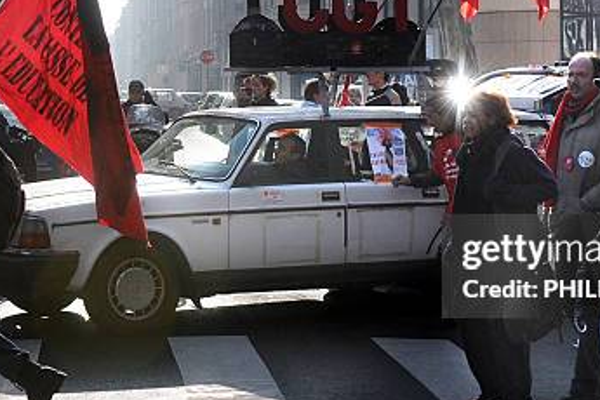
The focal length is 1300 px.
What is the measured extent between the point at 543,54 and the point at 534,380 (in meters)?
27.2

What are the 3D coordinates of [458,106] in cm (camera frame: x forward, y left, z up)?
(837, -102, 60)

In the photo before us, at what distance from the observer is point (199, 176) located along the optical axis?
30.8ft

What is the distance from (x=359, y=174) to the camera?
9.62 metres

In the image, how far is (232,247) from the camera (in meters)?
9.17

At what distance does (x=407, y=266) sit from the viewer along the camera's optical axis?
9677 millimetres

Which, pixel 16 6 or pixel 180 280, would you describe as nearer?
pixel 16 6

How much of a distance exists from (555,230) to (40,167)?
63.5 ft

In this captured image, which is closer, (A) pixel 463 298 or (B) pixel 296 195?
(A) pixel 463 298

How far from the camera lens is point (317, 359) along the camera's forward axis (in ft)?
27.1

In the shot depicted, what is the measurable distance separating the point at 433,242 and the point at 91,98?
3522 mm

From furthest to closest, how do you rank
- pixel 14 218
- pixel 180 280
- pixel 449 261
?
pixel 180 280
pixel 449 261
pixel 14 218

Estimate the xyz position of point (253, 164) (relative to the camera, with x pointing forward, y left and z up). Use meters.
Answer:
(9.34, 0.34, 0.26)

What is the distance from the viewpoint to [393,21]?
11953 mm

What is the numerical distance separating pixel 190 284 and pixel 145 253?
0.39 meters

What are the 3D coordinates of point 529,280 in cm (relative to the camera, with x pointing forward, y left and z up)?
(690, -122, -43)

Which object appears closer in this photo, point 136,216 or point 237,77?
point 136,216

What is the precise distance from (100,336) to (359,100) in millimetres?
6922

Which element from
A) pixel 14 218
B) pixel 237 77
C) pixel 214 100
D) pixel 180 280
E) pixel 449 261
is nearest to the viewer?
pixel 14 218

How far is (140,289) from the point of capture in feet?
29.5

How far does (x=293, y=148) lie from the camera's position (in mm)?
9485

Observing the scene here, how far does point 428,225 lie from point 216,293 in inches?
66.4

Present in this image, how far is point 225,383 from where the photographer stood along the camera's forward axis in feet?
24.8
